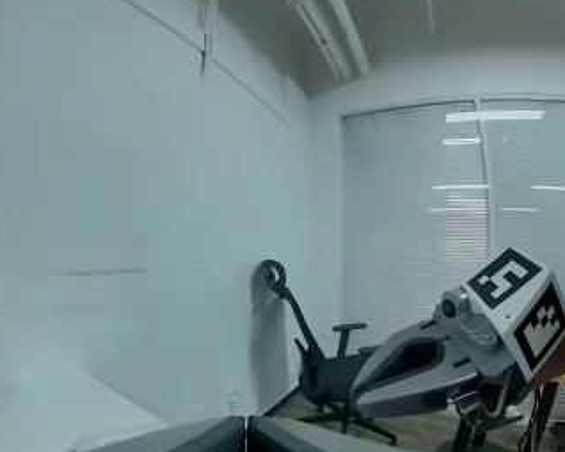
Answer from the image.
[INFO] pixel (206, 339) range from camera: 4.2 feet
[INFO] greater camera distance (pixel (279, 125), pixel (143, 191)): Pixel (279, 125)
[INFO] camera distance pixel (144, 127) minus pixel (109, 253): 0.7 feet
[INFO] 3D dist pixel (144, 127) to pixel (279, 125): 4.6 feet
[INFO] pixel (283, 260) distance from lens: 7.0 feet
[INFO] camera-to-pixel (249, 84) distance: 6.4 feet
